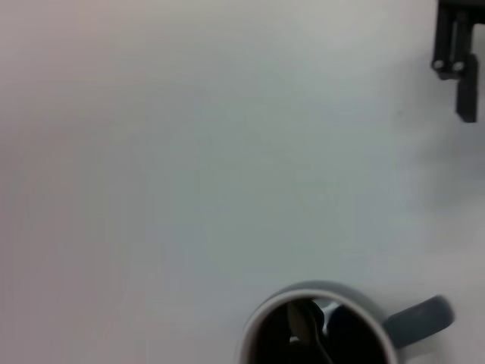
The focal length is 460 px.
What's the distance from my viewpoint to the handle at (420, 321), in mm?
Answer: 235
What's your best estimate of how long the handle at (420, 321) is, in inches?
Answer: 1.3
